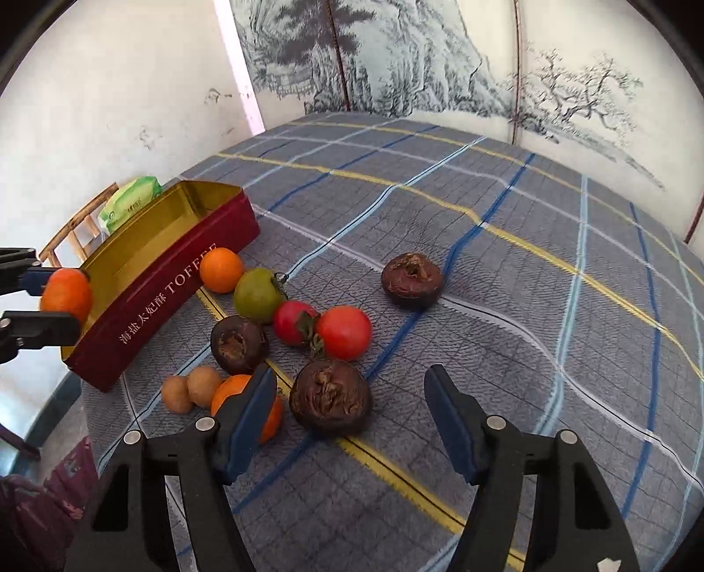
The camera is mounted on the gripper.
Range to point (528, 374)? Answer in a sentence.
I'd say 12.3 cm.

How far is the dark brown fruit @ (330, 398) from me, looking through this camera? Answer in a sentence.
Its depth is about 12.0 cm.

